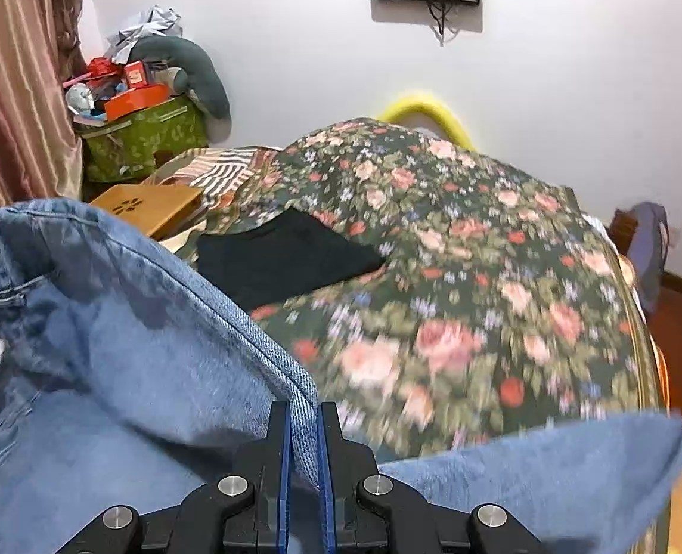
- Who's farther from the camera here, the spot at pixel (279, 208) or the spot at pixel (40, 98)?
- the spot at pixel (40, 98)
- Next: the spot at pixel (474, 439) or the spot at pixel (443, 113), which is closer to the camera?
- the spot at pixel (474, 439)
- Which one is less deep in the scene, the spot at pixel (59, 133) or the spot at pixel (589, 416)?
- the spot at pixel (589, 416)
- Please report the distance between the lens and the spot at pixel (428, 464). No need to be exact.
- approx. 12 centimetres
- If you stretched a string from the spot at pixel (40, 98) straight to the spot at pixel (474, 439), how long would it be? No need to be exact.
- approx. 194 centimetres
